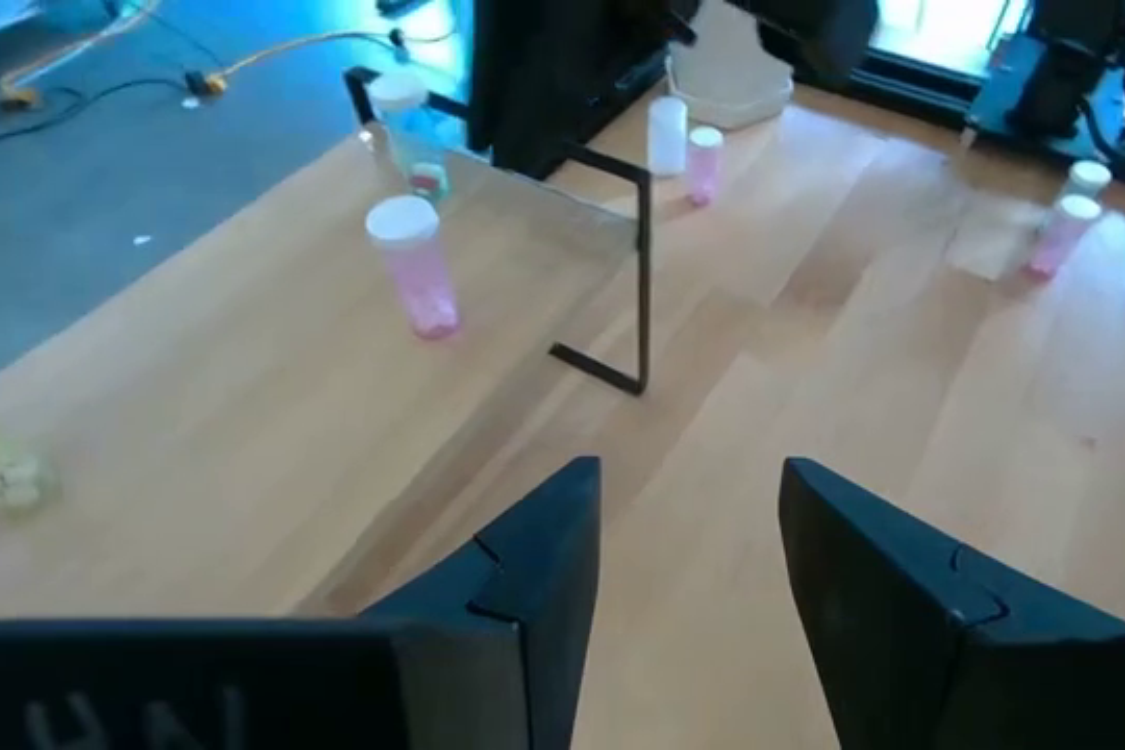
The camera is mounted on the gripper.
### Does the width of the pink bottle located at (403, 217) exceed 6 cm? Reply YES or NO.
NO

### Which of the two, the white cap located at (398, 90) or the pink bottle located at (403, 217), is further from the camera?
I think the white cap.

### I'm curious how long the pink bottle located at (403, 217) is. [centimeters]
Approximately 6.6 cm.

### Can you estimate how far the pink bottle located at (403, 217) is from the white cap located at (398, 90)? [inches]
My estimate is 3.8 in.

